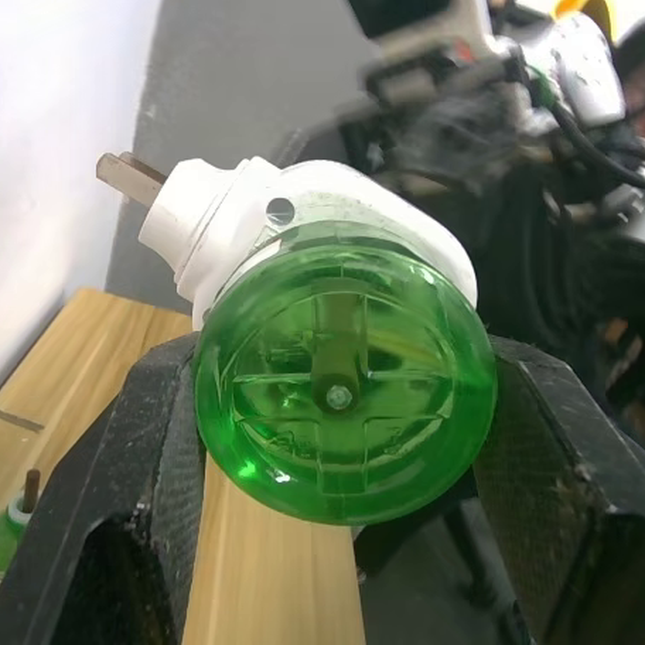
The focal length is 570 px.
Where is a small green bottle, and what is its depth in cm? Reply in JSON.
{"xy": [3, 532], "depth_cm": 29.4}
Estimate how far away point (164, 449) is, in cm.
6.5
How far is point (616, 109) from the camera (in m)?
0.302
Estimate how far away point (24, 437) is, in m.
0.399
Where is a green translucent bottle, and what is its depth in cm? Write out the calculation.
Location: (347, 368)
Edge pixels: (238, 278), (447, 487)
Size in the image = √((447 - 238)² + (487 - 278)²) = 296 px
True size ≈ 4.3 cm
Depth = focal length × true size / size in the image = 570 × 4.3 / 296 = 8.3 cm
